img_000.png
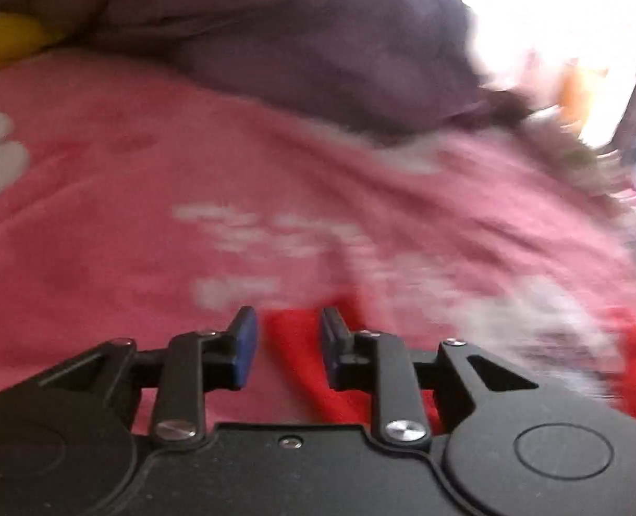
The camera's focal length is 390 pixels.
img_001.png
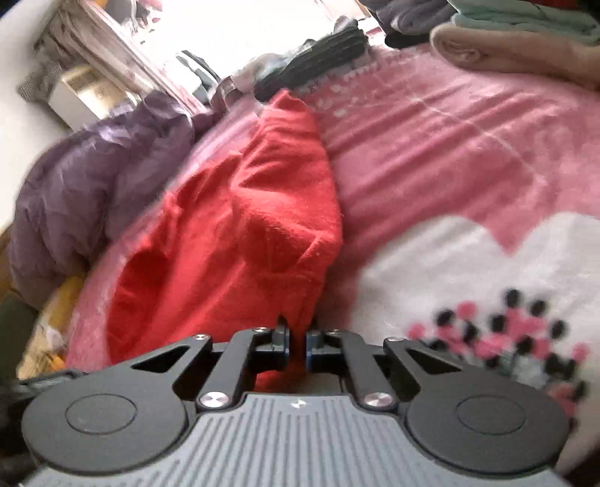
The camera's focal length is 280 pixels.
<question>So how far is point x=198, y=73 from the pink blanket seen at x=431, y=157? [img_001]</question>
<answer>3038 mm</answer>
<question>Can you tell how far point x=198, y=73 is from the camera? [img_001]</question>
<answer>2336 mm</answer>
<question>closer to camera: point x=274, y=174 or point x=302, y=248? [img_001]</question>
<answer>point x=302, y=248</answer>
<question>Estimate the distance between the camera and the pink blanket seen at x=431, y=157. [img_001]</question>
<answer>167 mm</answer>
